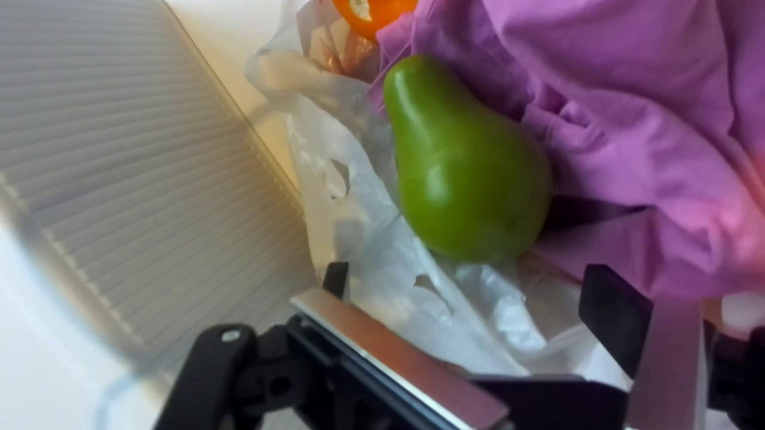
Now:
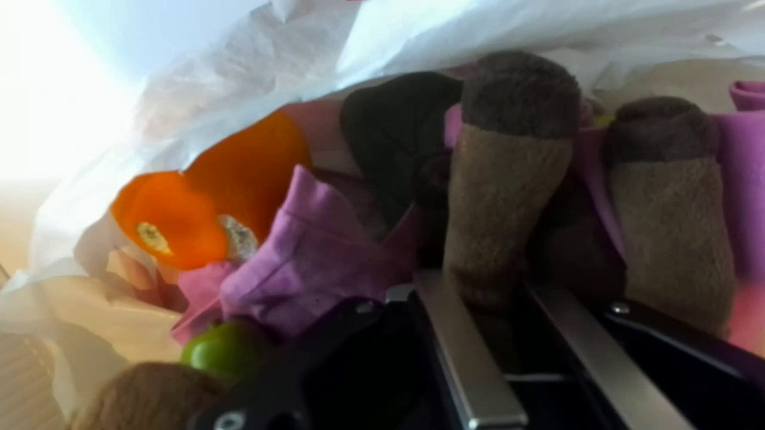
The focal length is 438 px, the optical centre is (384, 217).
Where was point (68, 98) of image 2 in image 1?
out of view
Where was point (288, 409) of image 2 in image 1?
on the gripper
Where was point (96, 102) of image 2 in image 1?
out of view
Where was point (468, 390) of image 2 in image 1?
on the gripper
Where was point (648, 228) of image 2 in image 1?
out of view
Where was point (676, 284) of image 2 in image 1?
out of view
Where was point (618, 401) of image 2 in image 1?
on the gripper
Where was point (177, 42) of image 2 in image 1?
out of view
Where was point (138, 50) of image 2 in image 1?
out of view
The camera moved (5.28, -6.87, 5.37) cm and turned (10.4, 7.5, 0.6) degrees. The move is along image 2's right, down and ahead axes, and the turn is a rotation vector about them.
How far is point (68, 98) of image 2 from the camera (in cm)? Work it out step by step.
Match in image 1: out of view, so can't triangulate
Depth by eye ≈ 21.1 cm
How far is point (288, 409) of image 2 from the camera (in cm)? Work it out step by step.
Match in image 1: it moves with the camera, so can't triangulate
Depth by eye ≈ 8.1 cm
